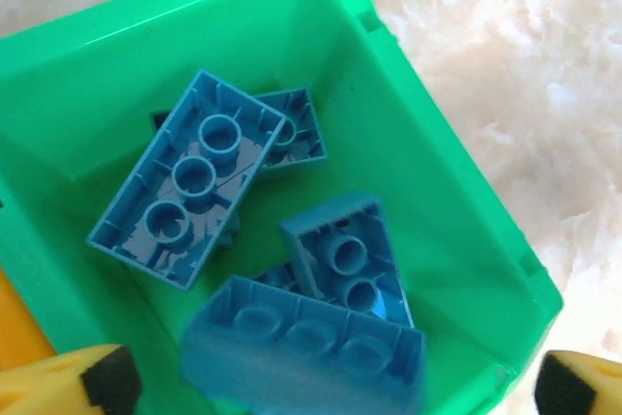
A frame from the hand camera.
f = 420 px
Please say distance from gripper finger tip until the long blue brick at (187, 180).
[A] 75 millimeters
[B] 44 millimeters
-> A
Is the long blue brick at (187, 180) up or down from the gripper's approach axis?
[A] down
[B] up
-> B
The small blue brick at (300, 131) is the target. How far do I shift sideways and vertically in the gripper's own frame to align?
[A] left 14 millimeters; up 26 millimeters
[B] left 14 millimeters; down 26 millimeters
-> A
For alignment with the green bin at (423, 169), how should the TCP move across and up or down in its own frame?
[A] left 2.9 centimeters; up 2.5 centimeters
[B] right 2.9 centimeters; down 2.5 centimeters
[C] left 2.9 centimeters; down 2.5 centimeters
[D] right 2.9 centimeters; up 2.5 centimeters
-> D
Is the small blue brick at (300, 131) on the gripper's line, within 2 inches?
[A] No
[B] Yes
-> B
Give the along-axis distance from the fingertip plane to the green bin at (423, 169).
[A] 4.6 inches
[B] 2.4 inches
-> B
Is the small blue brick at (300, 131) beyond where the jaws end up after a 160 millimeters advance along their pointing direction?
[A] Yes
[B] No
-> B
